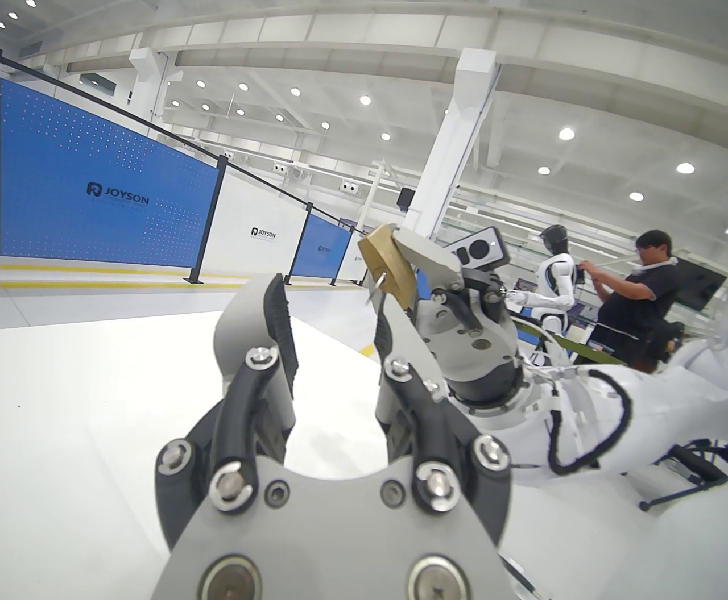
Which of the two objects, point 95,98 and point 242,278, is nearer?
point 95,98

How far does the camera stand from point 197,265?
8.263 feet

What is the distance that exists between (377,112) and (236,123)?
13.439 ft

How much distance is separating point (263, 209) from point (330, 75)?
236.92 inches

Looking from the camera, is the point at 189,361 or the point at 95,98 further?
the point at 95,98

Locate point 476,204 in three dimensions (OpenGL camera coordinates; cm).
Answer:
(356.7, 265.3, -720.4)

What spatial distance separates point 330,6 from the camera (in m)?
5.607

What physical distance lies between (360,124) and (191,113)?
5142mm

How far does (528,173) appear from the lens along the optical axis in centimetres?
681.5

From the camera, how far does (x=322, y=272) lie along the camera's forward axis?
4.582m

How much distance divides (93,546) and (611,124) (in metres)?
8.259

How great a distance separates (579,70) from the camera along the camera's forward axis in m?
4.366

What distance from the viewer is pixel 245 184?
2.617 m

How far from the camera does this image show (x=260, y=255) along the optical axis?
3.220 metres

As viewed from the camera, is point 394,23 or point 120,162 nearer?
point 120,162

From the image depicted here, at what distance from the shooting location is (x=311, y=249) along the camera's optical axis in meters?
4.055

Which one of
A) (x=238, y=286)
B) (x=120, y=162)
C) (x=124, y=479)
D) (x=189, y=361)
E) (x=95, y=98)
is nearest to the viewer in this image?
(x=124, y=479)

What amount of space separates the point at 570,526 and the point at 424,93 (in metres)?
8.066

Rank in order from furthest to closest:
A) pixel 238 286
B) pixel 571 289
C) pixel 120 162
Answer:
pixel 238 286 > pixel 571 289 > pixel 120 162

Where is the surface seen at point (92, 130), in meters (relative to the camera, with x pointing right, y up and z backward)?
(-1.512, 1.039, -1.501)

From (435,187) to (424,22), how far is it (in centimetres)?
331.7

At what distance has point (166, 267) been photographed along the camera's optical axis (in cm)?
234.8

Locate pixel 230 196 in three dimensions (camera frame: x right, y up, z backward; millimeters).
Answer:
(-1072, 1006, -2536)
